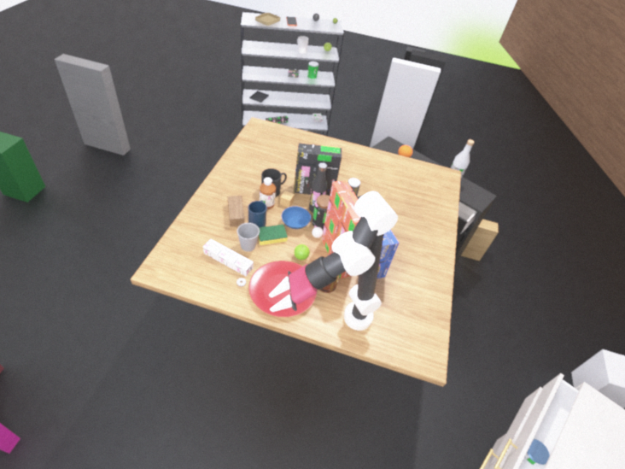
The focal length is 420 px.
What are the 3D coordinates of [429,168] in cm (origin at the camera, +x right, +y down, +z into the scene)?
(57.0, -32.1, 203.8)

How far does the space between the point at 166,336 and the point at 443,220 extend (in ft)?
5.224

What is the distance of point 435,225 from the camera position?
69.91 inches

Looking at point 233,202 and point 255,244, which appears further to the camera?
point 233,202

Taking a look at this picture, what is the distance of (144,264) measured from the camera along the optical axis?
4.825ft

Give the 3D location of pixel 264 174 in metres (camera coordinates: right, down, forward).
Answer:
(-0.206, -0.255, 1.761)

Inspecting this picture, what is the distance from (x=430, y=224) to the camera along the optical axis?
1.776m

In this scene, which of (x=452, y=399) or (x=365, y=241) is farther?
(x=452, y=399)

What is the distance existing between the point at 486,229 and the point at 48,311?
269.7cm

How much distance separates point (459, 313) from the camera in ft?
8.624

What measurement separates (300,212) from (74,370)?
147.6 cm

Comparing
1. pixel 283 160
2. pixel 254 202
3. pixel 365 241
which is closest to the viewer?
pixel 365 241

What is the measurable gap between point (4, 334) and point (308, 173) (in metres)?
1.878

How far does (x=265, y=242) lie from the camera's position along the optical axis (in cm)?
158.5

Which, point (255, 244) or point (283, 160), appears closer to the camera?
point (255, 244)

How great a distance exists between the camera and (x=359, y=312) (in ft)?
4.425

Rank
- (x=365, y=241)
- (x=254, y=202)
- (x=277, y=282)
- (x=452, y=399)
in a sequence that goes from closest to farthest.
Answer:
1. (x=365, y=241)
2. (x=277, y=282)
3. (x=254, y=202)
4. (x=452, y=399)

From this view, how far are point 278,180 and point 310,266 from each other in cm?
78.4

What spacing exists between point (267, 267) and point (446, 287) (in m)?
0.669

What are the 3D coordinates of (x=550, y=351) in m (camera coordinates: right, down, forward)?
(1.417, 0.697, 2.518)

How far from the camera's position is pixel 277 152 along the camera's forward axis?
1992 mm

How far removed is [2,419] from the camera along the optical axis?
1918 mm

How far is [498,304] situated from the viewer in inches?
106.61
